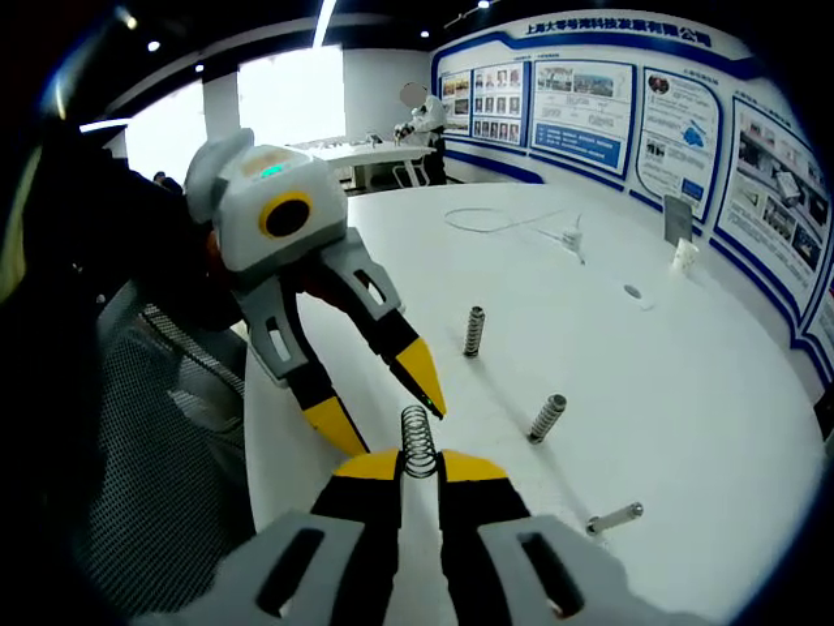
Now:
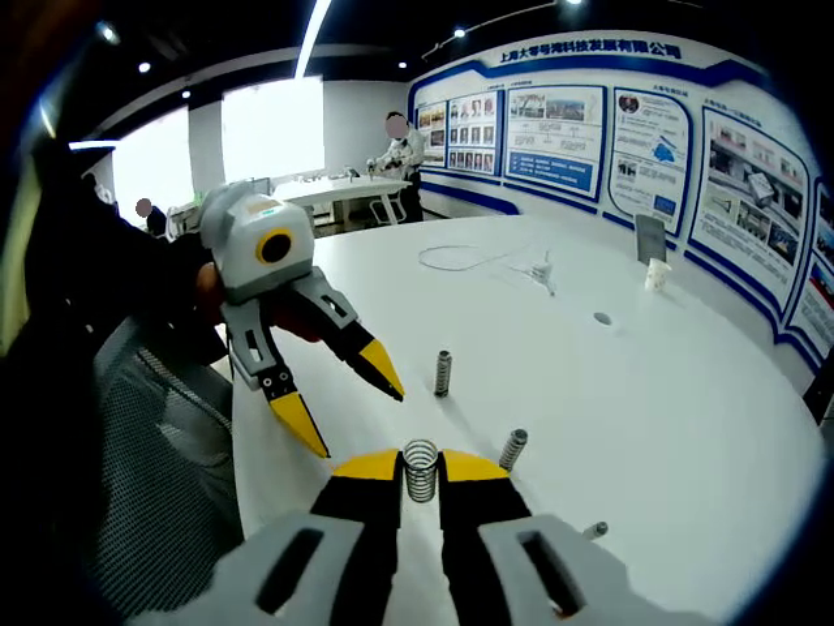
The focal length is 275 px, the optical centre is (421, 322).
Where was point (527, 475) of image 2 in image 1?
[557, 447]
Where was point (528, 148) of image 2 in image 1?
[554, 120]
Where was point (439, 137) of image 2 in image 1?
[464, 106]
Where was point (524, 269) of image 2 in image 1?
[554, 234]
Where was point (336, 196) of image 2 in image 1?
[358, 161]
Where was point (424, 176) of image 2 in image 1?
[448, 144]
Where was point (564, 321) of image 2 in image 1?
[595, 290]
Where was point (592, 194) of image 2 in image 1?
[619, 171]
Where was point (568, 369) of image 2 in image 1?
[600, 339]
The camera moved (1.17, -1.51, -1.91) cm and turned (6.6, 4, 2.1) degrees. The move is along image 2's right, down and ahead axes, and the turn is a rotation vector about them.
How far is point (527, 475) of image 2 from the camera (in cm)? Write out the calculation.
In image 1: (557, 447)
Lens distortion: too large to triangulate
Depth by eye ≈ 21.4 cm
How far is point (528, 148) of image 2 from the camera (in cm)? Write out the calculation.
In image 1: (554, 120)
Lens distortion: too large to triangulate
Depth by eye ≈ 214.2 cm
